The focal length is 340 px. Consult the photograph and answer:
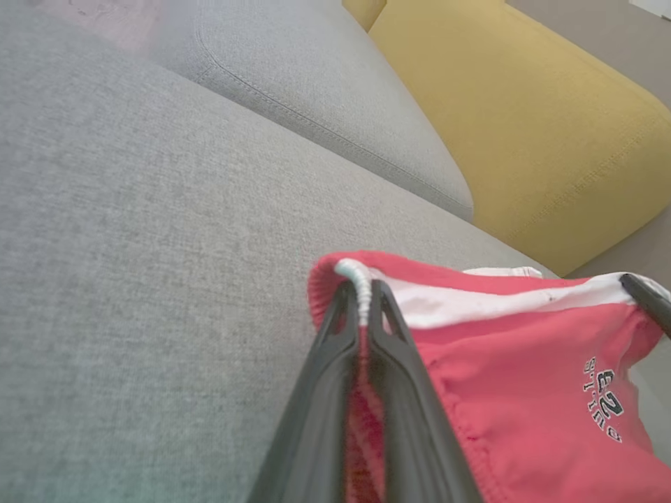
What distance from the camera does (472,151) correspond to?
74.2cm

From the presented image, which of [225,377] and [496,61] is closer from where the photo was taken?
[225,377]

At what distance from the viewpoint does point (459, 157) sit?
0.765 m

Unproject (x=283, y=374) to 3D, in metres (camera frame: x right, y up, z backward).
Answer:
(-0.018, -0.043, -0.118)

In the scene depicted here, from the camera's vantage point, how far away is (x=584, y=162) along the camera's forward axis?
22.58 inches

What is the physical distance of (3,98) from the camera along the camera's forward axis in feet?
0.418

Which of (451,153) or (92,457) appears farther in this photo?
(451,153)

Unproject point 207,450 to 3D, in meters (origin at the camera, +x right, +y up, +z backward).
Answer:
(-0.034, -0.053, -0.091)

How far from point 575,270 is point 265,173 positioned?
873 millimetres

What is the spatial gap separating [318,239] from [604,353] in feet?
0.755

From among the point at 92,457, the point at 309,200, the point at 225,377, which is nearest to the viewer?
the point at 92,457

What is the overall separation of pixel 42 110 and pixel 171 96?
73mm

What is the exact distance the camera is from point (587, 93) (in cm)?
59.9

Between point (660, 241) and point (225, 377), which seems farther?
point (660, 241)

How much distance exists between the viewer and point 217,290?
0.125 m

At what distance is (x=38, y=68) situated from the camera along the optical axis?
0.490 ft

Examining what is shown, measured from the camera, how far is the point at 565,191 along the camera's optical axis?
0.597 meters

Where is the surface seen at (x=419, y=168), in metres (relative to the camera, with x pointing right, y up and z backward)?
(0.143, 0.140, -0.572)

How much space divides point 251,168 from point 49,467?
0.155m

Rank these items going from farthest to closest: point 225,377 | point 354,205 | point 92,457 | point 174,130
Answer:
point 354,205 > point 174,130 > point 225,377 > point 92,457

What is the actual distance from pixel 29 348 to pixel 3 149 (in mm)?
72

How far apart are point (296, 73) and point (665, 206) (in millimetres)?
799

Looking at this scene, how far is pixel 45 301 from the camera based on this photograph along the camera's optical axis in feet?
0.303
